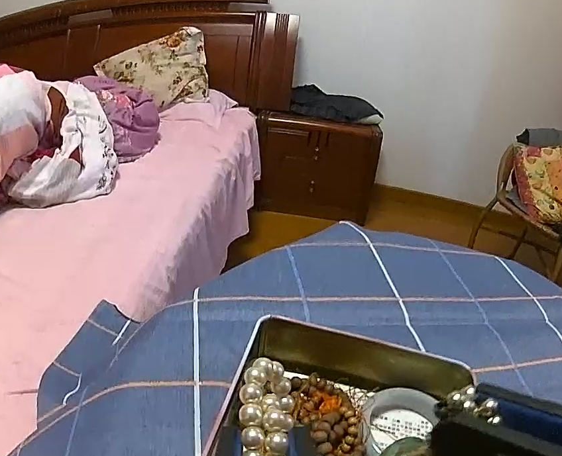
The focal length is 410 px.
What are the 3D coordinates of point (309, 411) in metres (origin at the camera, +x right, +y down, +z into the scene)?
(0.017, 0.106, 0.220)

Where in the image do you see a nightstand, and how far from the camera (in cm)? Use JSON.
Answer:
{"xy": [317, 163], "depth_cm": 178.5}

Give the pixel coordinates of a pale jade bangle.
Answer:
[396,421]

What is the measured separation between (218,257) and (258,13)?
1.278 metres

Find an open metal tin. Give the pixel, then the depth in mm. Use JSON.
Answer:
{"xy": [363, 345], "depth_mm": 254}

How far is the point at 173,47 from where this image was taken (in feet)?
5.319

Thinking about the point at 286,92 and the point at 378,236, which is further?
the point at 286,92

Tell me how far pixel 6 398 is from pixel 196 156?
3.008ft

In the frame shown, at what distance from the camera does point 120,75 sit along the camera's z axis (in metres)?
1.590

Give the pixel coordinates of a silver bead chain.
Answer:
(472, 402)

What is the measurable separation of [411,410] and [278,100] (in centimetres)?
170.6

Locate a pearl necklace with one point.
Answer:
(264, 408)

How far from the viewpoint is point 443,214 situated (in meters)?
2.201

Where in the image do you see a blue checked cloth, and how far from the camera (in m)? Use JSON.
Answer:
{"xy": [390, 282], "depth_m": 0.385}

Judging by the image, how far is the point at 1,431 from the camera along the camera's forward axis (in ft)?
1.065

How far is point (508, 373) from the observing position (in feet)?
0.982

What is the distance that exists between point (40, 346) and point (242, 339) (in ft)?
1.087

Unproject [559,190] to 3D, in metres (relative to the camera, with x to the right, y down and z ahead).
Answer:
(1.040, -0.212, 1.292)

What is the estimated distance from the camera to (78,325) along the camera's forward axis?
0.492m

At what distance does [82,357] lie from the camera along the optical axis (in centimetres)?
43.0

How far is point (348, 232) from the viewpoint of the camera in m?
0.466

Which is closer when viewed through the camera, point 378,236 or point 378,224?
point 378,236
